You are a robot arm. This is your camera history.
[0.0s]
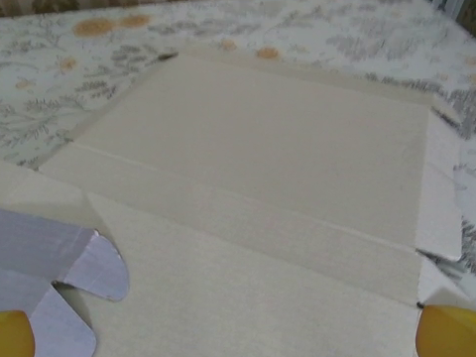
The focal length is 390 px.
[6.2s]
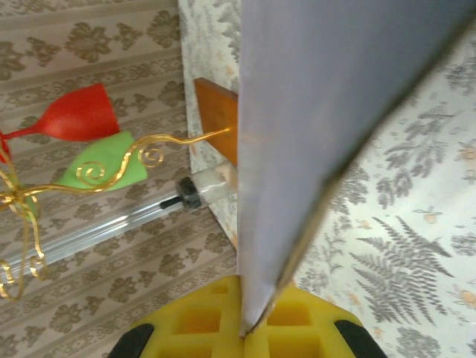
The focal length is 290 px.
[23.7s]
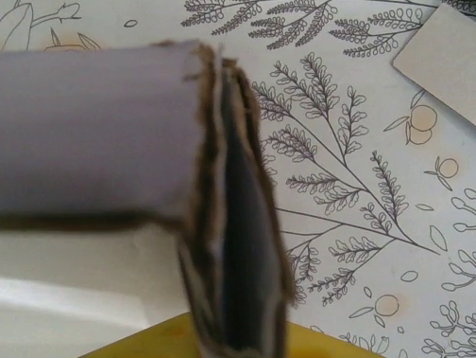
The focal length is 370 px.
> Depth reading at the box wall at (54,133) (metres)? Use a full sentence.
From the viewpoint of this photo, the box wall at (54,133) is 0.114 metres away.
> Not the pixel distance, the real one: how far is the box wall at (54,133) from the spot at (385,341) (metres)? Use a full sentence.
The box wall at (54,133) and the spot at (385,341) sit about 0.141 metres from each other.
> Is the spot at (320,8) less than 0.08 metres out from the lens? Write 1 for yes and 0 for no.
0
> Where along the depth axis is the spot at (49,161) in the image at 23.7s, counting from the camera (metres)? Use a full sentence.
The range from the camera to the spot at (49,161) in the image at 23.7s is 0.113 metres.
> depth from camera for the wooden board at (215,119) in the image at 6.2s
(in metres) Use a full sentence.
The range from the camera to the wooden board at (215,119) in the image at 6.2s is 0.492 metres.
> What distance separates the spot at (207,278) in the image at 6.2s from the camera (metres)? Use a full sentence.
The spot at (207,278) in the image at 6.2s lies at roughly 0.774 metres from the camera.
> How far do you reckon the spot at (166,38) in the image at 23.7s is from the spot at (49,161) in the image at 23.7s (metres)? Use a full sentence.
In the real scene, the spot at (166,38) in the image at 23.7s and the spot at (49,161) in the image at 23.7s are separated by 0.055 metres, point to point.
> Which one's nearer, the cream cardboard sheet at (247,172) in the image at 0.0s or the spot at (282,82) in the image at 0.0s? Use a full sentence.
Of the cream cardboard sheet at (247,172) in the image at 0.0s and the spot at (282,82) in the image at 0.0s, nearest the camera position is the cream cardboard sheet at (247,172) in the image at 0.0s.
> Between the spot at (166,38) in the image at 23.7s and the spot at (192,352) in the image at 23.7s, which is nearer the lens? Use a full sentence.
From the camera's viewpoint, the closer of the spot at (192,352) in the image at 23.7s and the spot at (166,38) in the image at 23.7s is the spot at (192,352) in the image at 23.7s.
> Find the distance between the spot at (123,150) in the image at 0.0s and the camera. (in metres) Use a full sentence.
The range from the camera to the spot at (123,150) in the image at 0.0s is 0.216 metres.
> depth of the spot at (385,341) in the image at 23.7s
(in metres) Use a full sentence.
The distance between the camera and the spot at (385,341) in the image at 23.7s comes out to 0.142 metres.
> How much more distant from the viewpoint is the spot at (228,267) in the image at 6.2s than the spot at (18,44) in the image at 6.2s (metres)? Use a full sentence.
From the viewpoint, the spot at (228,267) in the image at 6.2s is farther than the spot at (18,44) in the image at 6.2s by approximately 0.365 metres.
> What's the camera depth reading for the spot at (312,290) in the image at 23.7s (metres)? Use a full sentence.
The z-distance from the camera to the spot at (312,290) in the image at 23.7s is 0.138 metres.
